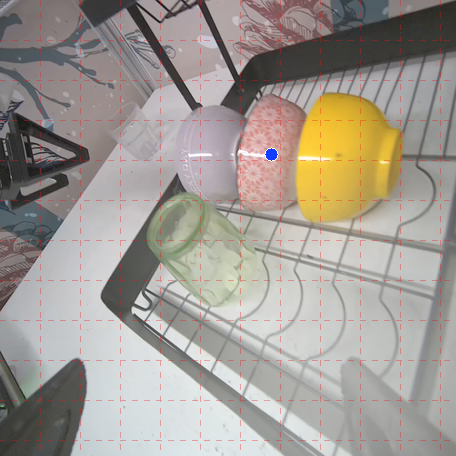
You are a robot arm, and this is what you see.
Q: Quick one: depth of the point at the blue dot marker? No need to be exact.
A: 23 centimetres
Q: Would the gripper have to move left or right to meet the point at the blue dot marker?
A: right
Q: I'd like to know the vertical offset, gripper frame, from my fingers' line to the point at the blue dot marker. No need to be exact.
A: 4 centimetres up
